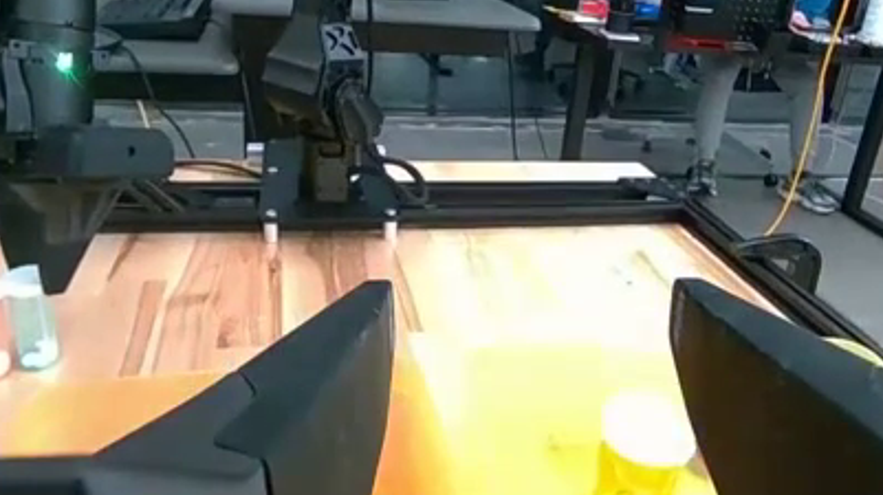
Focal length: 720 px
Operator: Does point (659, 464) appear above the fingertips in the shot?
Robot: No.
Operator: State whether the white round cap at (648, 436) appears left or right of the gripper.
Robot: The white round cap at (648, 436)? right.
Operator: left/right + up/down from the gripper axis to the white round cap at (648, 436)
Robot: Go 2.7 inches to the right and 6.9 inches down.
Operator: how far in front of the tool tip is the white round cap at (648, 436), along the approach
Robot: The white round cap at (648, 436): 7.1 inches.
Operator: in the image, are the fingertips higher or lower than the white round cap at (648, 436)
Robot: The fingertips are higher in the image.
